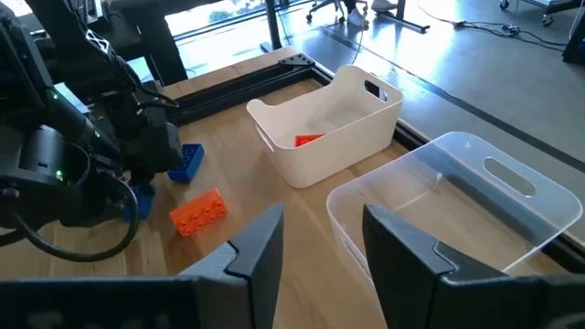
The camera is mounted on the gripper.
(1) Suppose the blue block near column 196, row 152 gets nudged to the left in the picture; would it end up more centred?
Solution: no
(2) In pixel coordinates with the origin at the top-left and y increasing downward, which has the smaller y value: the orange block near column 204, row 210 or the blue block near column 196, row 152?
Solution: the blue block
